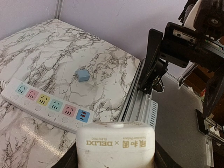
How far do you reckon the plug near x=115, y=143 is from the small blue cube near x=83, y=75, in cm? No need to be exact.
38 centimeters
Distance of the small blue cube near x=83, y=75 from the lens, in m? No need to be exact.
0.42 meters
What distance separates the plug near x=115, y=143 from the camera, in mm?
69 millimeters
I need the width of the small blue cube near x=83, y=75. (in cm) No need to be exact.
5 centimeters
